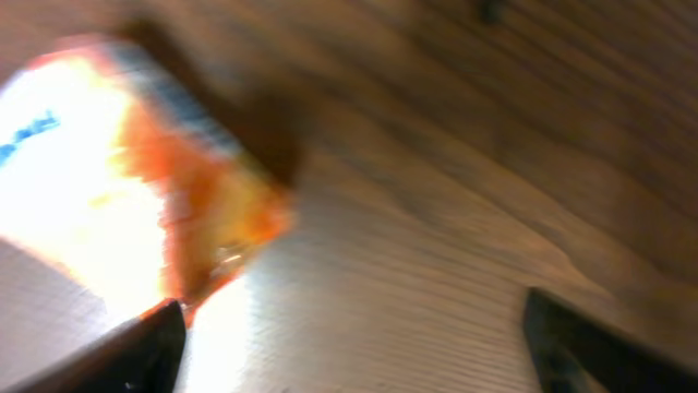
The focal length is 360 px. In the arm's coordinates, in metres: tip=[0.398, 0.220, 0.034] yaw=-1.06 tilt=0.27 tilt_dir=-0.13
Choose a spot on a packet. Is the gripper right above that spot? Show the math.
Packet: at (142, 203)
Where the gripper would land: (327, 263)
Gap right in the image: about -0.052 m
Gap up in the image: about 0.032 m
Image right, in the arm's axes = (cos(yaw), sin(yaw)) = (cos(-1.06), sin(-1.06)) = (0.489, -0.872)
Image up, in the arm's axes = (-sin(yaw), cos(yaw)) = (0.872, 0.489)
Move = gap right * image right + gap up * image up = -0.052 * (0.489, -0.872) + 0.032 * (0.872, 0.489) = (0.002, 0.061) m
Goal = tip + move = (0.398, 0.220) + (0.002, 0.061) = (0.400, 0.281) m
Length of the move = sqrt(0.002^2 + 0.061^2) = 0.061 m
Lined up (within 0.02 m)? 0.061 >= 0.02, so no
